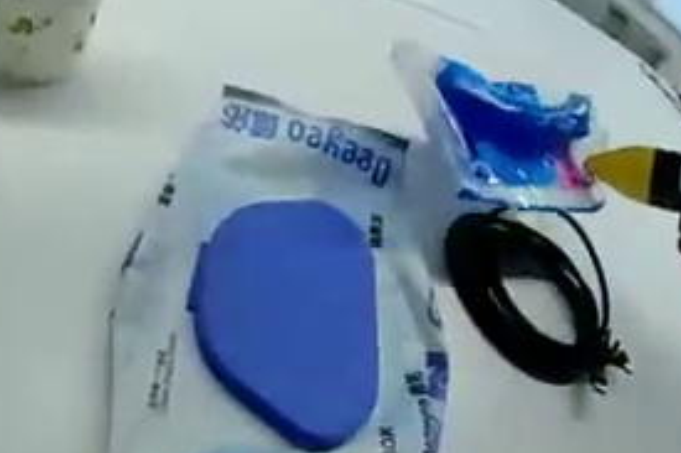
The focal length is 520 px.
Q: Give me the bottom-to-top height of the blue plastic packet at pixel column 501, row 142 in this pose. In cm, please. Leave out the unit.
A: 7.3
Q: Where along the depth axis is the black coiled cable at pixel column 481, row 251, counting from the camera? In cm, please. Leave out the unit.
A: 26.1
